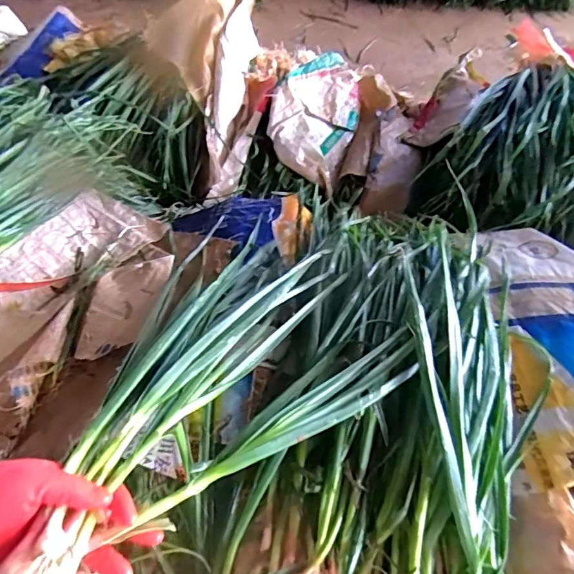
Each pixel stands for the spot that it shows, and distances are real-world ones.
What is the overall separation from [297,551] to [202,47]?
41.67 inches

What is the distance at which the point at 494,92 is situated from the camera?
1.023 metres

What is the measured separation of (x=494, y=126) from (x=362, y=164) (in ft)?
0.950

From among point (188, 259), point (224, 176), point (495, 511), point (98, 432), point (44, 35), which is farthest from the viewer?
point (44, 35)

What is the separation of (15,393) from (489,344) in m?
0.597

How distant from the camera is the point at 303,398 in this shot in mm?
477

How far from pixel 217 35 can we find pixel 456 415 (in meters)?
1.009

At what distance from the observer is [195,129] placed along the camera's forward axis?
3.507ft

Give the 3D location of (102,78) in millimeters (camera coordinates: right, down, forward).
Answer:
(-434, -490, 1055)

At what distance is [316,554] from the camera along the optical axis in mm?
449

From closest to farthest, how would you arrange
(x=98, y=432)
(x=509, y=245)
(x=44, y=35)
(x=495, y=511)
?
(x=98, y=432) < (x=495, y=511) < (x=509, y=245) < (x=44, y=35)

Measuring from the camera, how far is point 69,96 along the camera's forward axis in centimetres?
101.4

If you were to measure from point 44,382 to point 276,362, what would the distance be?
30.5 cm

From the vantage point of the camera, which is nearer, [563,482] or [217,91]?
[563,482]

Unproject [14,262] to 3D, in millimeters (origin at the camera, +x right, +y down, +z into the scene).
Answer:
(-444, -40, 733)

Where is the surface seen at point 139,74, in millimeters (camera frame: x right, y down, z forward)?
(-346, -499, 1055)

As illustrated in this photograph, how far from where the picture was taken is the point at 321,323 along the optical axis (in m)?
0.591

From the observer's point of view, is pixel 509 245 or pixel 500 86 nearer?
pixel 509 245

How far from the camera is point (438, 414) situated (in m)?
0.478

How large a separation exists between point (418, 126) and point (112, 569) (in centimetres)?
113.4

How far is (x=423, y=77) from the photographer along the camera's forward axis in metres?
2.572

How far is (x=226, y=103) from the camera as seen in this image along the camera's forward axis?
1.120m

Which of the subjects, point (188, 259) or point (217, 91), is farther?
point (217, 91)
